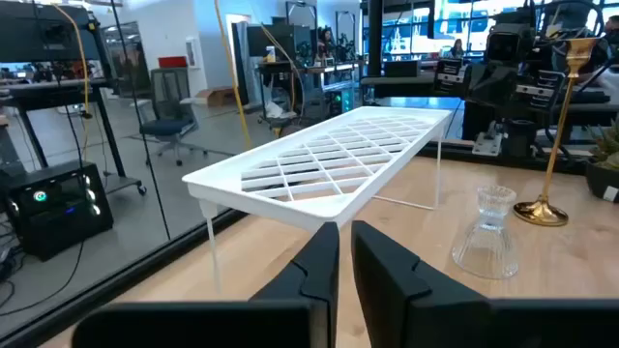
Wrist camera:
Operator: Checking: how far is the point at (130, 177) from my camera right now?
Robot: 2.79 meters
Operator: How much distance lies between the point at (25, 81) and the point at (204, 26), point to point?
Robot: 3.56 meters
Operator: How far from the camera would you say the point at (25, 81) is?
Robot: 1.99 meters
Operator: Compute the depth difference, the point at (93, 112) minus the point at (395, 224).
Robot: 1.91 meters
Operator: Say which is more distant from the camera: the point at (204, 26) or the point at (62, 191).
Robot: The point at (204, 26)
